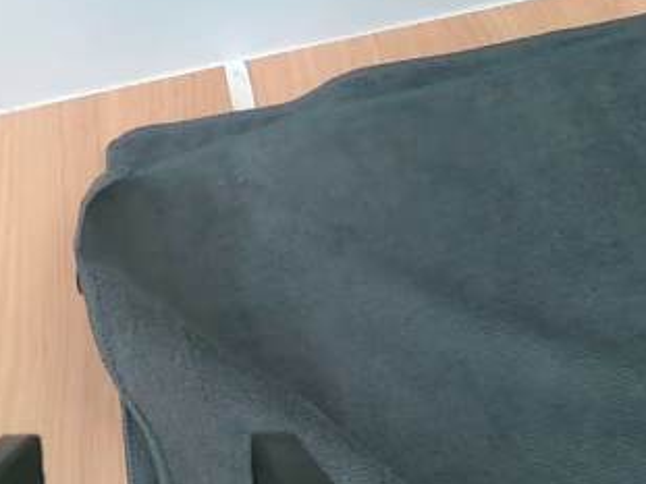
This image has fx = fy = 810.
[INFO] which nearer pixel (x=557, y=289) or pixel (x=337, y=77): Pixel (x=557, y=289)
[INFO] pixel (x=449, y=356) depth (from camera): 34 cm
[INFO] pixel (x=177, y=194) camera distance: 38 cm
